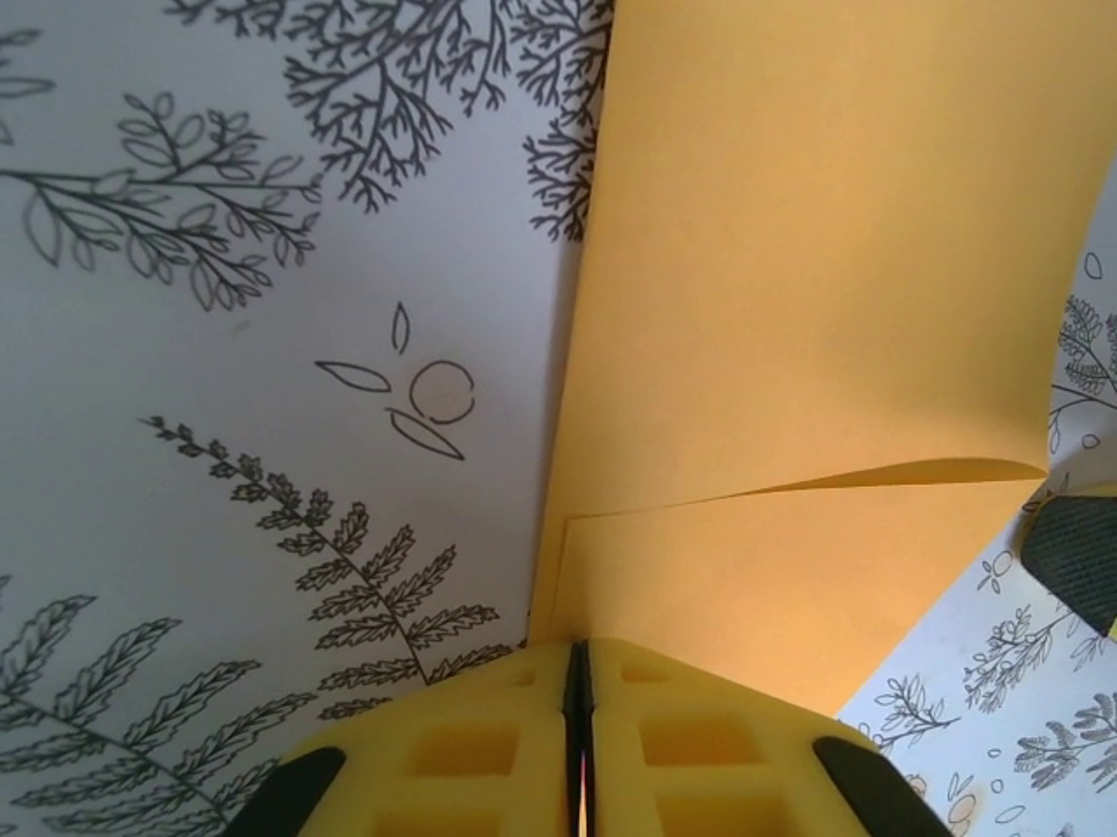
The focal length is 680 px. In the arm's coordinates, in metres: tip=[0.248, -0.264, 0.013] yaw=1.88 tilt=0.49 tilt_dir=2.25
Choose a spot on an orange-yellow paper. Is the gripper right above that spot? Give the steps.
Orange-yellow paper: pixel (847, 187)
Spot straight below the gripper: (576, 666)
Gap right in the picture: about 0.040 m
Gap up in the picture: about 0.063 m
Picture right, in the arm's axes = (cos(yaw), sin(yaw)) = (cos(1.88), sin(1.88)) = (-0.304, 0.953)
Picture up, in the arm's axes = (-sin(yaw), cos(yaw)) = (-0.953, -0.304)
Move = gap right * picture right + gap up * picture up = 0.040 * (-0.304, 0.953) + 0.063 * (-0.953, -0.304) = (-0.072, 0.019) m
Goal = tip + move = (0.248, -0.264) + (-0.072, 0.019) = (0.176, -0.245) m
Length of the move = sqrt((-0.072)^2 + 0.019^2) = 0.074 m
Lined up (within 0.02 m)? 0.074 >= 0.02, so no
